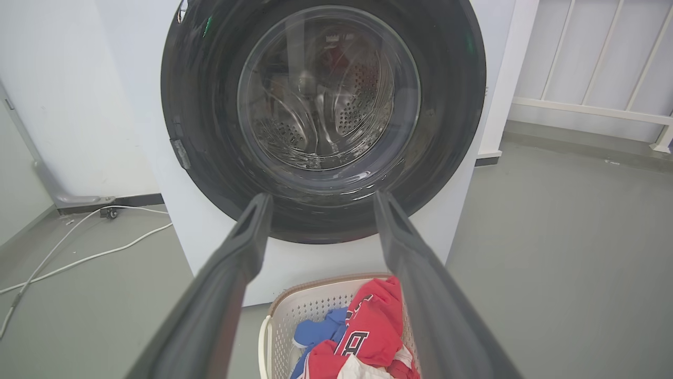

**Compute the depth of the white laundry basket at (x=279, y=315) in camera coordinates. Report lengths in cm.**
The white laundry basket at (x=279, y=315) sits about 49 cm away.

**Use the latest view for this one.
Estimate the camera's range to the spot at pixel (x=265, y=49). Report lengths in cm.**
The camera is 38 cm from the spot at pixel (x=265, y=49).

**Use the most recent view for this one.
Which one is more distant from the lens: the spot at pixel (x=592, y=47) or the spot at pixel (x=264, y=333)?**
That would be the spot at pixel (x=592, y=47).

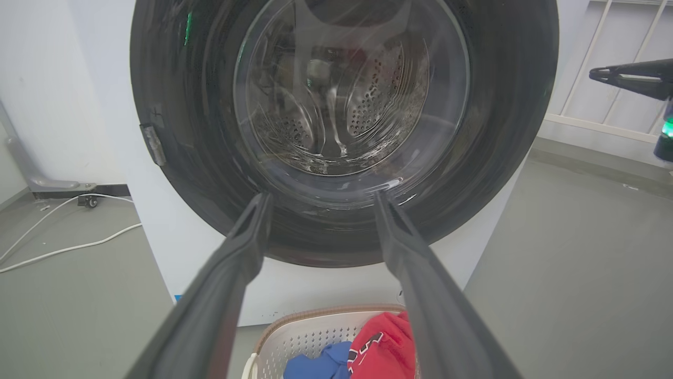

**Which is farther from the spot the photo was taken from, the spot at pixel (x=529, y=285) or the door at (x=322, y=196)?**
I'd go with the spot at pixel (x=529, y=285).

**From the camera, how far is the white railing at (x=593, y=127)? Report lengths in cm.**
It's about 136 cm away.

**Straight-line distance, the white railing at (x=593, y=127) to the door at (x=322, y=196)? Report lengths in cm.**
Roughly 177 cm in a straight line.

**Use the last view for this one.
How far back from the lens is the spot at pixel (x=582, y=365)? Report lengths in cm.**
I'd say 51 cm.

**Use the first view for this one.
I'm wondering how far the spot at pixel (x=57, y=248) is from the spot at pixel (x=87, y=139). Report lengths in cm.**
Approximately 40 cm.

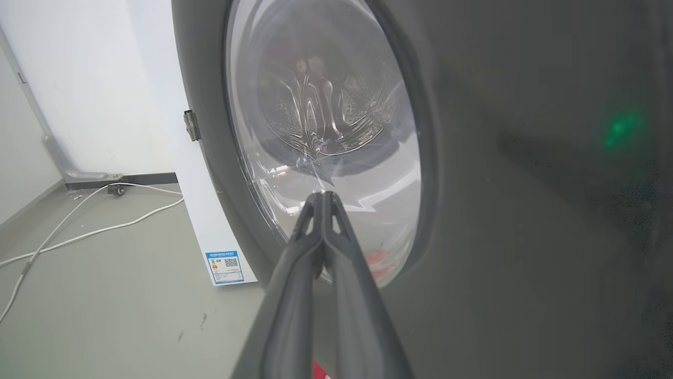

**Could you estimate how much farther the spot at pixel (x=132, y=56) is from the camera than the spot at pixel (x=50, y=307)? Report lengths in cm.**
My estimate is 21 cm.

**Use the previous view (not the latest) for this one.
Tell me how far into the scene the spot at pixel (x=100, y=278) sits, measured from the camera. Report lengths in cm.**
About 65 cm.

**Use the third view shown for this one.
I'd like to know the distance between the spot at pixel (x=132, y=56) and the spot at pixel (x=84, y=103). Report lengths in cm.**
Around 27 cm.

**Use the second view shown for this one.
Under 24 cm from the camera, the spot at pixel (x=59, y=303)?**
No.

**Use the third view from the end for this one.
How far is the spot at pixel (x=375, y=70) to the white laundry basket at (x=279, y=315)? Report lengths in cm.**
Around 48 cm.

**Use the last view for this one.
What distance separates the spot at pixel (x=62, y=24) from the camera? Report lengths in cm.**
Roughly 75 cm from the viewpoint.

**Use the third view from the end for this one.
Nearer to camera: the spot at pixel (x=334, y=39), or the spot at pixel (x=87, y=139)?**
The spot at pixel (x=334, y=39).

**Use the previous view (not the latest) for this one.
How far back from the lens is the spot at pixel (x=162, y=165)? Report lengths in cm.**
I'd estimate 30 cm.

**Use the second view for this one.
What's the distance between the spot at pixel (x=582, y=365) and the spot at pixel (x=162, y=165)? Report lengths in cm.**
Roughly 86 cm.

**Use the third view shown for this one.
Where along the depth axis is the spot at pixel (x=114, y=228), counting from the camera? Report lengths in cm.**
That's 86 cm.

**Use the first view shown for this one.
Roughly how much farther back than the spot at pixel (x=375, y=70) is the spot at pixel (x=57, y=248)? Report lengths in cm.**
Something like 42 cm.

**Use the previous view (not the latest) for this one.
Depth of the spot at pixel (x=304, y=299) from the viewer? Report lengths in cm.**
That's 51 cm.

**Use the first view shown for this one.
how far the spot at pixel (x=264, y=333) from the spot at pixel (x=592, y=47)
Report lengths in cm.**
Straight line: 197 cm.

